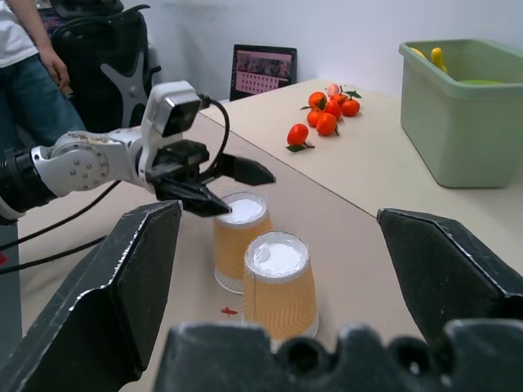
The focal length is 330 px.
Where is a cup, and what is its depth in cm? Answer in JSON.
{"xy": [237, 228], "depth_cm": 29.5}
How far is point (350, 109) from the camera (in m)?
0.678
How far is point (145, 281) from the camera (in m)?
0.070
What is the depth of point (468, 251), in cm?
6.6
